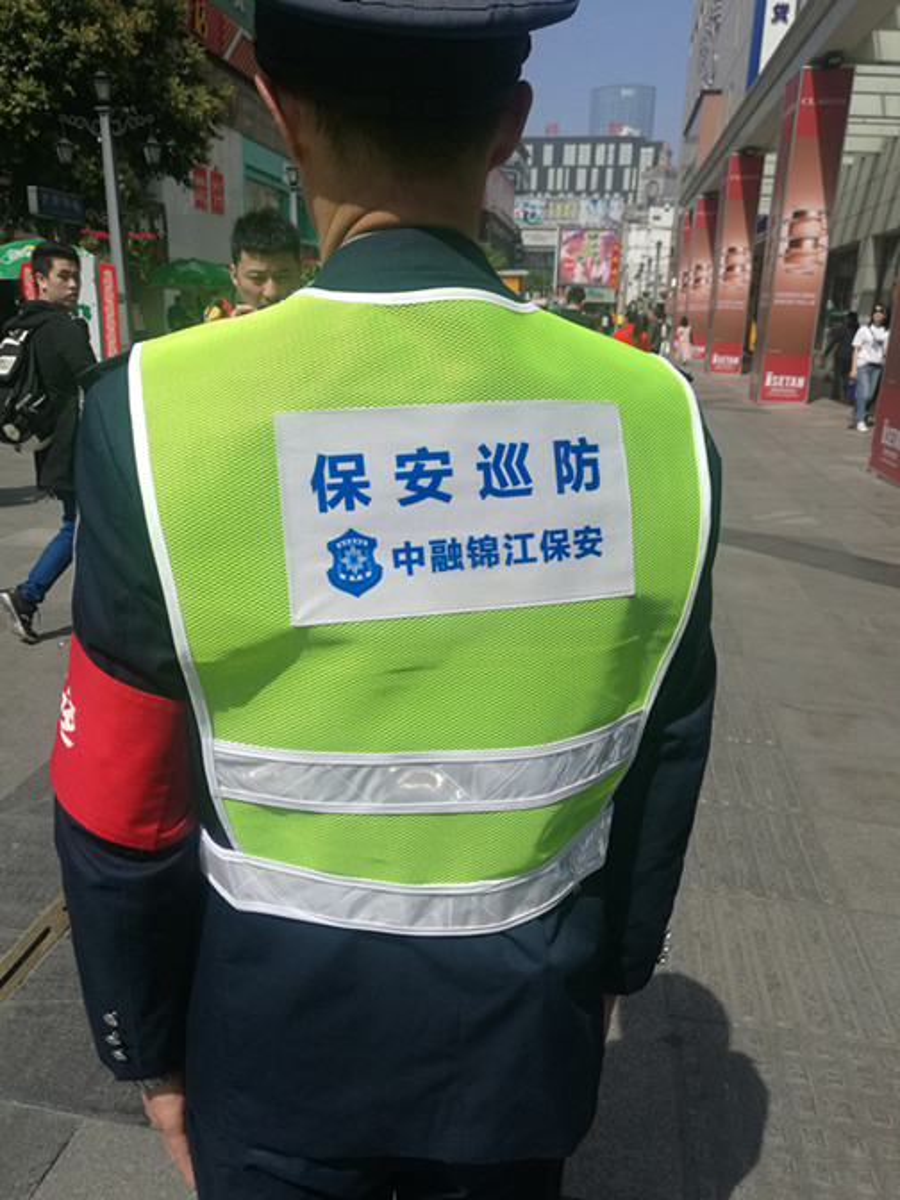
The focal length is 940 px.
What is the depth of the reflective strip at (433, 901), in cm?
79.4
